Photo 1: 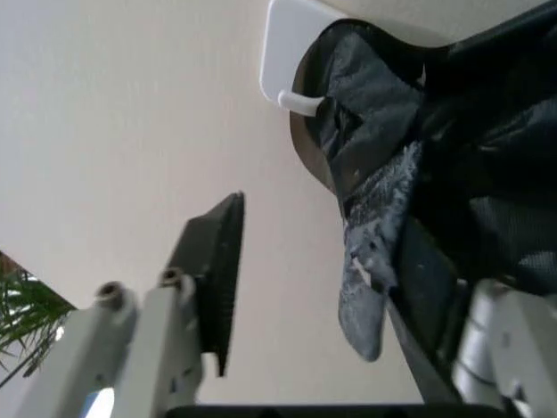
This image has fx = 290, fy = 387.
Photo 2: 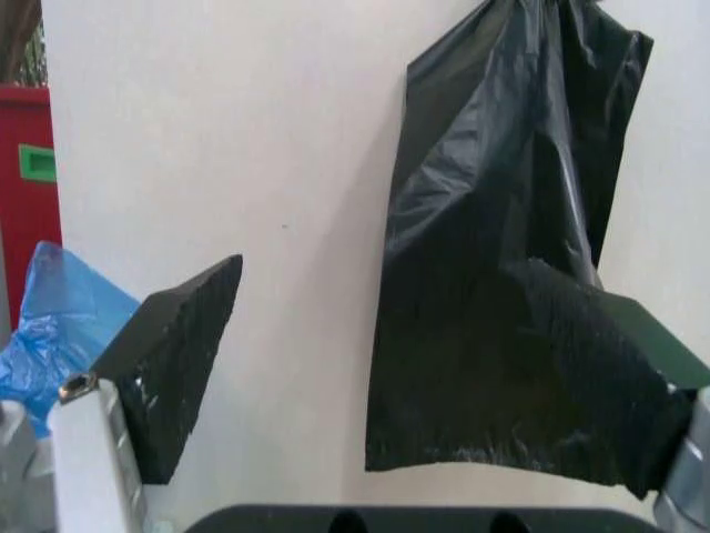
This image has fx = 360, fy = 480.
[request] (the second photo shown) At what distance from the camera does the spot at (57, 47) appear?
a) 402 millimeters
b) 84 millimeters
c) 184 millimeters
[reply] a)
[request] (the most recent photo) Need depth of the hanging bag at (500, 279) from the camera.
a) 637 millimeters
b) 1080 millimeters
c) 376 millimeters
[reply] c)
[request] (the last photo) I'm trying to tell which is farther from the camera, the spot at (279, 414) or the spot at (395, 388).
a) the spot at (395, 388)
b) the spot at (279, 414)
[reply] b)
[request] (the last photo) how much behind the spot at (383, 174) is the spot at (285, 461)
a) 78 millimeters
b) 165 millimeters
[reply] a)
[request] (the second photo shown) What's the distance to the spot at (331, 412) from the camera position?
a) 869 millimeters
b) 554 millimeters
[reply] b)
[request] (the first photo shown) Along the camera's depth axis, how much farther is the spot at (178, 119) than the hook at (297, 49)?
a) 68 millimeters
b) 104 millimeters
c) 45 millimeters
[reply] a)
